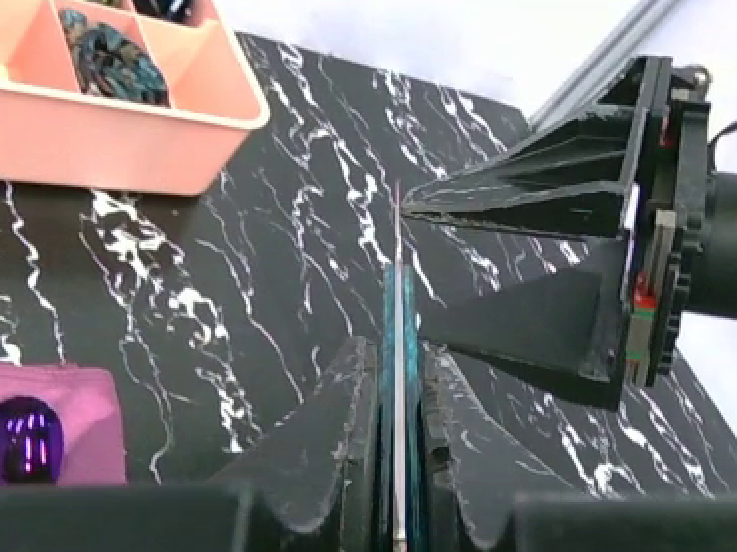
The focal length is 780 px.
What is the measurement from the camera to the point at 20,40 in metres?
0.52

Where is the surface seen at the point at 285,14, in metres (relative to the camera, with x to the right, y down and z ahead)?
(-0.080, -0.254, 0.758)

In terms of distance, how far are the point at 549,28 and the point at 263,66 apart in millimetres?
381

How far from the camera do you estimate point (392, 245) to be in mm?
666

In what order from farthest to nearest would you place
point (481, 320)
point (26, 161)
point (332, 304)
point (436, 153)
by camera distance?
point (436, 153)
point (332, 304)
point (26, 161)
point (481, 320)

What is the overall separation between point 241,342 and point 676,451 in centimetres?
44.3

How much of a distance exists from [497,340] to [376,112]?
52.6 cm

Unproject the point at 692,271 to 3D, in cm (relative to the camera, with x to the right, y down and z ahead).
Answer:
(11.6, -0.2, 27.1)

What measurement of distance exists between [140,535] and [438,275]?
0.64m

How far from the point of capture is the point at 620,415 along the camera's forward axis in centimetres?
70.0

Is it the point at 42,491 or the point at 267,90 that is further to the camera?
the point at 267,90

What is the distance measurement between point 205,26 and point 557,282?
1.196ft

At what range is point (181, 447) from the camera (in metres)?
0.44

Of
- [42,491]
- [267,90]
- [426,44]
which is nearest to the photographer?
[42,491]

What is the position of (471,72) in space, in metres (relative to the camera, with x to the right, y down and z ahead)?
(0.126, -0.247, 0.932)

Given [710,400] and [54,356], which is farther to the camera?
[710,400]

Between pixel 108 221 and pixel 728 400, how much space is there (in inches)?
26.34

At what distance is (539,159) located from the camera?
28.1cm

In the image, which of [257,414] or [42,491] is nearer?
[42,491]

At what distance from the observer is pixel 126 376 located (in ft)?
1.47

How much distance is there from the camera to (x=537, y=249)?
2.646ft

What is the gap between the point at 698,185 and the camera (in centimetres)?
26.3

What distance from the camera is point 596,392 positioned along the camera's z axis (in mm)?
300
